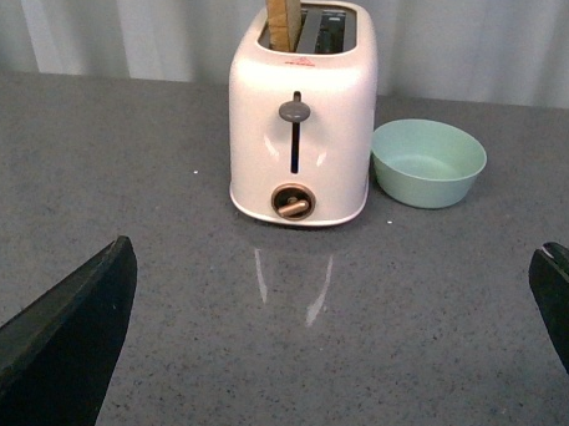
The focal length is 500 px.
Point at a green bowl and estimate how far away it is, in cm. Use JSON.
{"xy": [427, 161], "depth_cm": 57.6}
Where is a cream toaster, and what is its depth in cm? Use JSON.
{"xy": [303, 105], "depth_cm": 37.4}
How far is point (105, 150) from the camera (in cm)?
59.3
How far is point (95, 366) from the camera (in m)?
0.084
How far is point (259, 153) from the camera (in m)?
0.426
